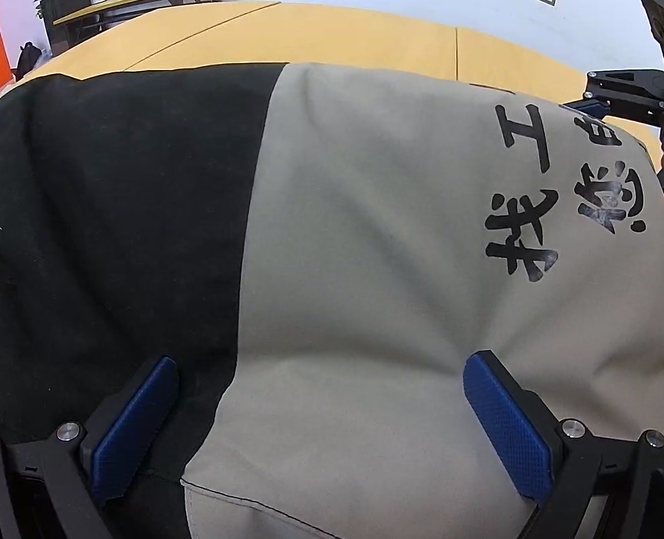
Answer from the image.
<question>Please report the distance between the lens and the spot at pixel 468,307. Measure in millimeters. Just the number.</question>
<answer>108</answer>
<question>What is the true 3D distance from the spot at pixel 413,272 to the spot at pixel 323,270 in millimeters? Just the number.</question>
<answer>29</answer>
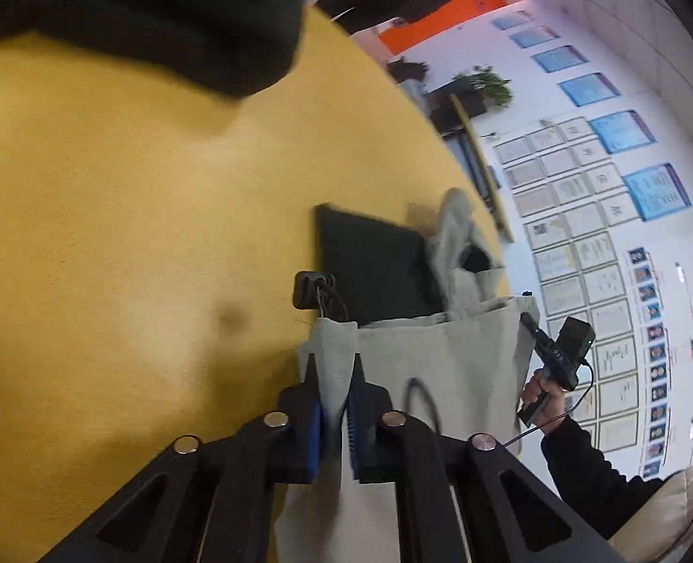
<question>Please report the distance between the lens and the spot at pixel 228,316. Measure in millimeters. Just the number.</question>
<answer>136</answer>
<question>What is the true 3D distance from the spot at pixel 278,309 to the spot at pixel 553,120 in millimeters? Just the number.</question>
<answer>2903</answer>
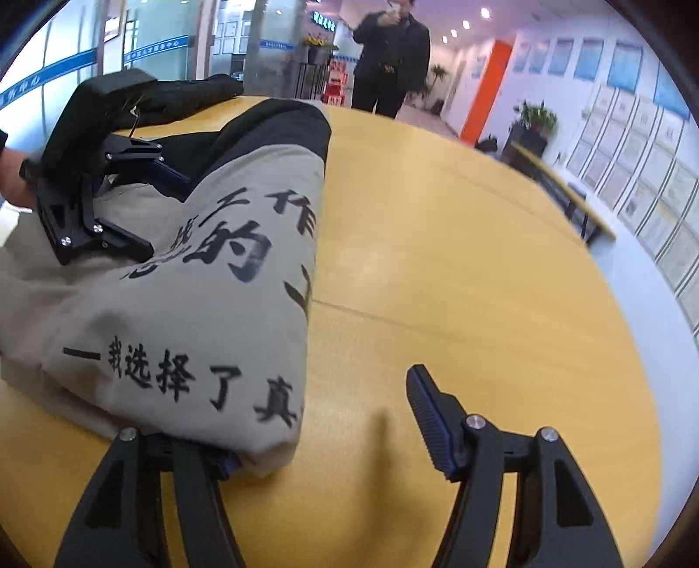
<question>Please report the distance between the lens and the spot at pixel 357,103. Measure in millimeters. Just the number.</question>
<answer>1451</answer>
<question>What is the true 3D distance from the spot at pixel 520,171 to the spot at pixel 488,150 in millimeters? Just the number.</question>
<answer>1149</answer>
